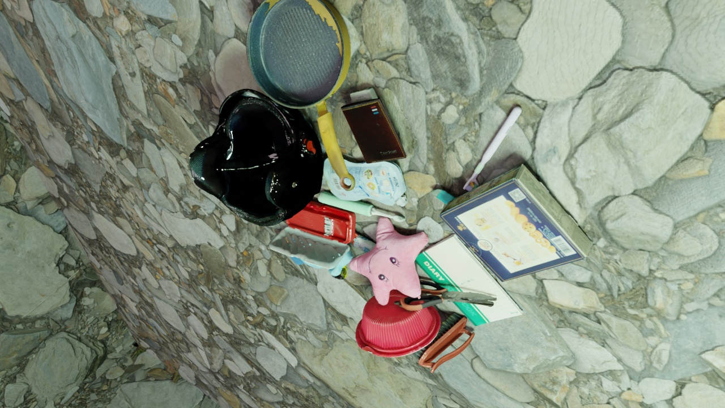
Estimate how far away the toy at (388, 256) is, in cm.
110.5
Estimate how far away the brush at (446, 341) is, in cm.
113.2
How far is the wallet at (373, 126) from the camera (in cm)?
94.3
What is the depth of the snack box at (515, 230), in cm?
88.2
